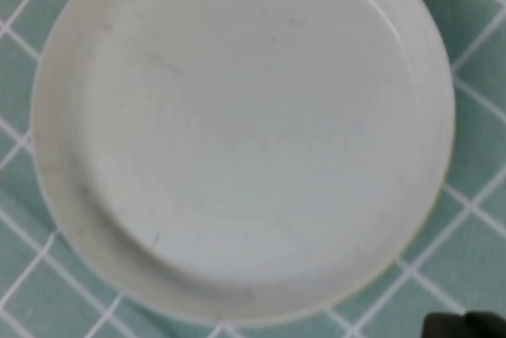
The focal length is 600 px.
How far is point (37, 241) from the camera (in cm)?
33.5
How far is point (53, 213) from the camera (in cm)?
32.1
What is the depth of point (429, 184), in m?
0.282
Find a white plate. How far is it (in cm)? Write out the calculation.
Pixel: (244, 110)
Edge pixels: (34, 134), (453, 134)
Apparent span = 453 - 34 = 419 px
Real span: about 21.6 cm
Distance = focal length * real span / apparent span = 600 * 21.6 / 419 = 30.9 cm
